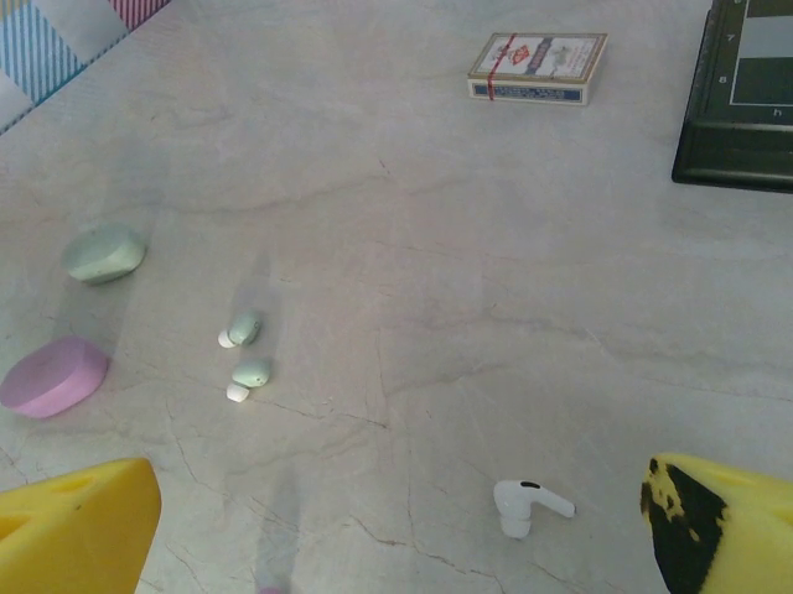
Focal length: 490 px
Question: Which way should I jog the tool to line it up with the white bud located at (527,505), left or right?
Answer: Right.

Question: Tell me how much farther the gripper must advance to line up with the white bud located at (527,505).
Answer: 7.3 centimeters.

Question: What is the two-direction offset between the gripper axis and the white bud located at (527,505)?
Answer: 5.4 centimeters right, then 9.1 centimeters down.

